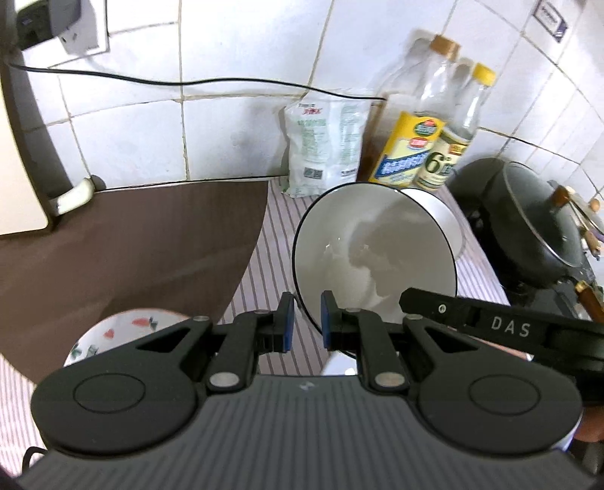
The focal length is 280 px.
- Camera distance of the white bag at [324, 147] (millimeters)? A rough figure will do.
- 342mm
- The lid at [536, 226] — depth (millimeters)? A rough figure will do.
- 348mm
- How far into the scene is the brown mat at [124, 245], counting from the camera (millimeters)? A rough figure will do.
- 296mm
- Let me know the depth of pixel [130, 229]. Give it in millimeters. A rough figure will do.
- 309mm
- what depth is pixel [161, 255] at
Give it in millimeters. A rough figure will do.
- 302mm
- At what distance from the camera does pixel [212, 108] appear (millimeters)? A rough figure will do.
- 300mm
- i need the depth for pixel [177, 220]
Give it in millimeters. A rough figure will do.
- 334mm
- From where this photo was taken, how far away is pixel [217, 89] (millimeters)? A rough figure will do.
- 281mm
